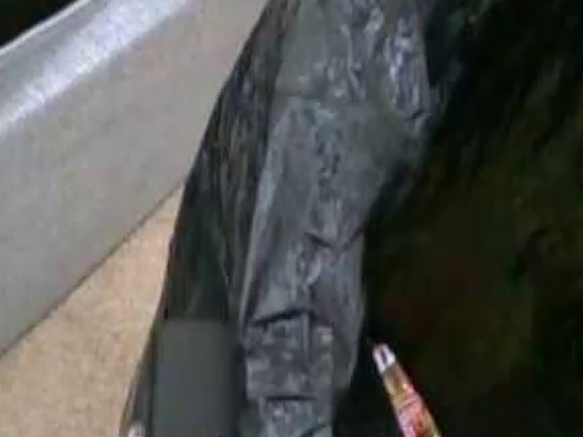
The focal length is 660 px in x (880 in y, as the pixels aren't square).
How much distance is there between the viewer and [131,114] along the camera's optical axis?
0.524 metres

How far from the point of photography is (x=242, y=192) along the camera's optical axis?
0.117 m

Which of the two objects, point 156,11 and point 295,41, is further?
point 156,11

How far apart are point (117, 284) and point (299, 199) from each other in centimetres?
49.9

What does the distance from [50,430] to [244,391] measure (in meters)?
0.443

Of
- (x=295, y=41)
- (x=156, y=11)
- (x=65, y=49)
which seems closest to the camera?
(x=295, y=41)

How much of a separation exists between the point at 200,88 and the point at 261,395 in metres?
0.528

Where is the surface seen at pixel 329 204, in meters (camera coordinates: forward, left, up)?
(0.111, -0.006, 0.001)

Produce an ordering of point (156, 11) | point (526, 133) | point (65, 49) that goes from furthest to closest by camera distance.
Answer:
1. point (156, 11)
2. point (65, 49)
3. point (526, 133)

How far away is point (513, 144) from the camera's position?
21.6 cm

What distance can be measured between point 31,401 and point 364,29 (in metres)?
0.454

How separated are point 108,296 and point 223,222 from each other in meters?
0.477

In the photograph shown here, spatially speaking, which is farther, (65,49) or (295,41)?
(65,49)

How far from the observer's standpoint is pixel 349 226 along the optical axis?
11.2cm

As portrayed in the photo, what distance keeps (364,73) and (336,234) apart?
0.078ft

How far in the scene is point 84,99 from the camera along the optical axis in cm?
46.2

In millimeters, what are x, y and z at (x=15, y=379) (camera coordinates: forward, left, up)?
(503, 223, -97)

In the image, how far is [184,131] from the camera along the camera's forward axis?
0.613 metres

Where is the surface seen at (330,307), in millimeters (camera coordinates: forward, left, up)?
(105, -6, -11)

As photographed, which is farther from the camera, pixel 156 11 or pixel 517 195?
pixel 156 11

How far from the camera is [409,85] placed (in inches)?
4.86

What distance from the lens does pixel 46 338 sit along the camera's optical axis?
0.531 meters

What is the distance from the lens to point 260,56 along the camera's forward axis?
0.419ft
